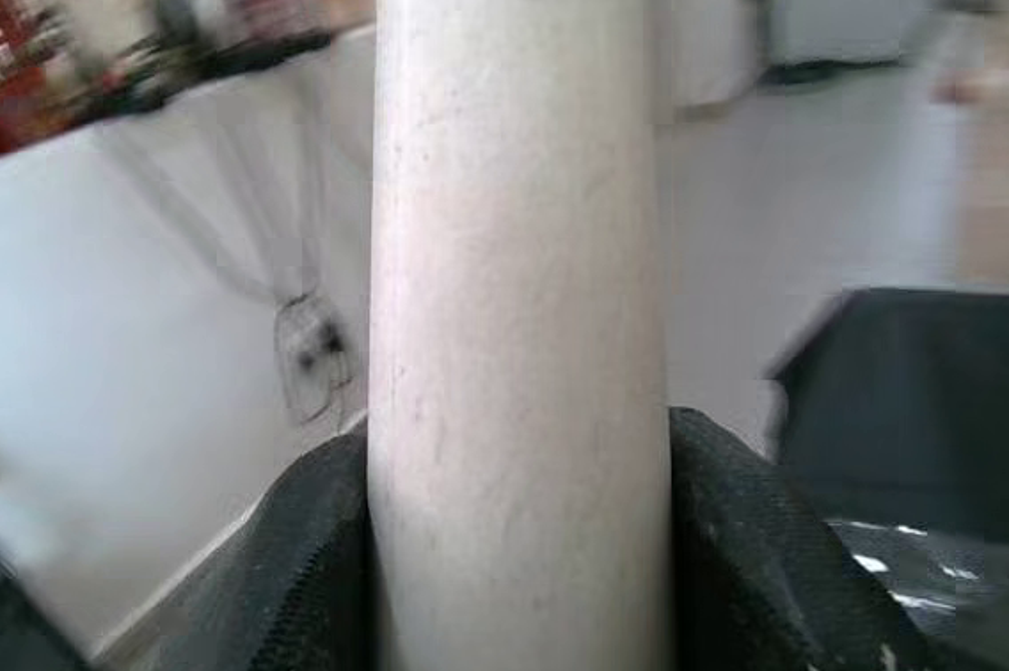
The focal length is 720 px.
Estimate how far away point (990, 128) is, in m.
0.672
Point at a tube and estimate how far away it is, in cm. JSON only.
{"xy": [519, 363], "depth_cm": 6.9}
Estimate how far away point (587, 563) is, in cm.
6.9
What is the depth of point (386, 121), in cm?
7.9
